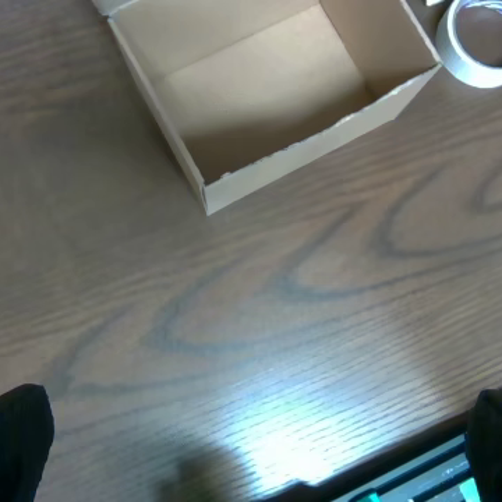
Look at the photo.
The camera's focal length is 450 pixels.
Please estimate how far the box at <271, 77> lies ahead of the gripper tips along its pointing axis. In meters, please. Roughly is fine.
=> Roughly 0.37 meters.
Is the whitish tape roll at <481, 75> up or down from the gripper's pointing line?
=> Up.
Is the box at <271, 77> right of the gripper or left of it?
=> Right.
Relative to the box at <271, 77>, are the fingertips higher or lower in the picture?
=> Lower.
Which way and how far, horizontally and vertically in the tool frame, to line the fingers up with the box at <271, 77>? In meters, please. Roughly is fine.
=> Right: 0.01 meters, up: 0.03 meters.
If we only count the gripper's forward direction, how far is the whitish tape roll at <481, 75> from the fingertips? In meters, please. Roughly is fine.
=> Roughly 0.36 meters.
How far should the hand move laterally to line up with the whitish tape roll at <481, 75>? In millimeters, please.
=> Right: 201 millimeters.
